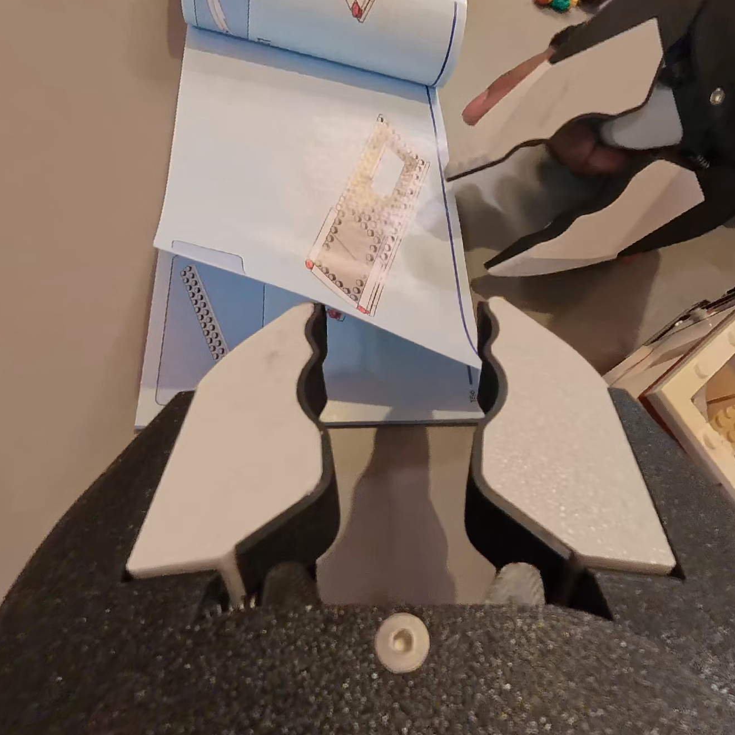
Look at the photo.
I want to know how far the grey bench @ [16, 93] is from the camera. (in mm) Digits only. 179
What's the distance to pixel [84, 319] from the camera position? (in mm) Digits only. 160
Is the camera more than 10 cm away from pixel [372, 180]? yes
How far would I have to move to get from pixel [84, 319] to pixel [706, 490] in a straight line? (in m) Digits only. 0.178
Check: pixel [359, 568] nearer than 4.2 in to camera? no
